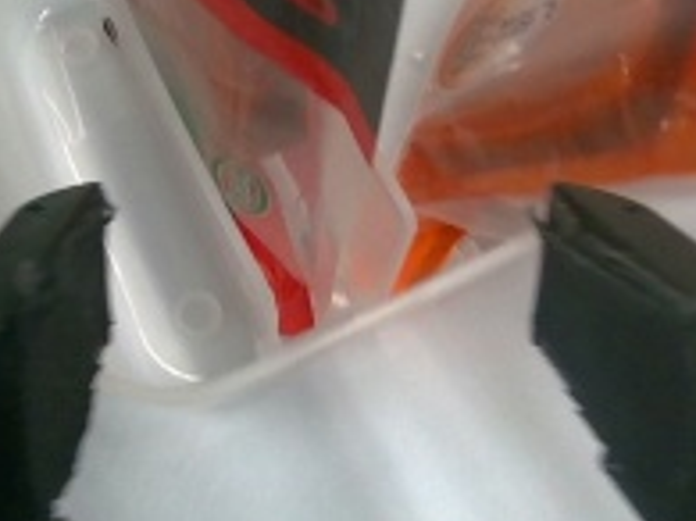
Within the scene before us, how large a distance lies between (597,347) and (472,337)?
0.355ft

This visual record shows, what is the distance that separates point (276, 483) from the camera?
18.1cm

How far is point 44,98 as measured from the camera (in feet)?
0.68

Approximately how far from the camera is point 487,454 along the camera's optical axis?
0.19 meters

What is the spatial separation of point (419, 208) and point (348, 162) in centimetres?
7.1

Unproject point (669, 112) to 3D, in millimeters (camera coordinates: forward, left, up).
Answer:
(140, -55, 26)

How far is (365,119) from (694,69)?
6.4cm

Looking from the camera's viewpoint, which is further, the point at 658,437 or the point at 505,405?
the point at 505,405

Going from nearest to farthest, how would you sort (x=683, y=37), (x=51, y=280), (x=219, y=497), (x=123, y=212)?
(x=51, y=280)
(x=683, y=37)
(x=219, y=497)
(x=123, y=212)

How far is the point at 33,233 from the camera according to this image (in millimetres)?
83

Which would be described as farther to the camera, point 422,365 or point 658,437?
point 422,365

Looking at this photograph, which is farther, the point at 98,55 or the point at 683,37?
the point at 98,55

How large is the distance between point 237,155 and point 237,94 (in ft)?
0.04

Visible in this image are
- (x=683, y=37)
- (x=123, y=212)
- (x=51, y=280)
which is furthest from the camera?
(x=123, y=212)

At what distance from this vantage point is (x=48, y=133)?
0.20 m

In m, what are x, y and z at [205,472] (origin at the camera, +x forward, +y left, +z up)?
(0.180, 0.033, -0.049)

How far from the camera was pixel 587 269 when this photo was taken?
0.286ft

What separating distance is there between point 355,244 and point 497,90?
0.06 m

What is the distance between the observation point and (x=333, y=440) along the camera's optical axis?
18.5 centimetres

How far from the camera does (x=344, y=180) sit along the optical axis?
4.96 inches

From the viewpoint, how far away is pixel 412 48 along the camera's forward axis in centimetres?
22.4

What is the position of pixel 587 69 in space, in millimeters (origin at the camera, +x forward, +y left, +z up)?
(153, -46, 37)

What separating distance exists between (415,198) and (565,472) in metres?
0.07
